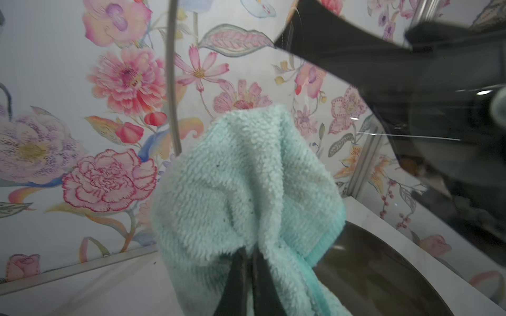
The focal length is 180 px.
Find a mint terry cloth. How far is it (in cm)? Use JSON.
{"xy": [248, 190], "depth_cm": 8.9}
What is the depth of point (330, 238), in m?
0.093
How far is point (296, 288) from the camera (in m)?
0.079
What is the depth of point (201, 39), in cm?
32.3
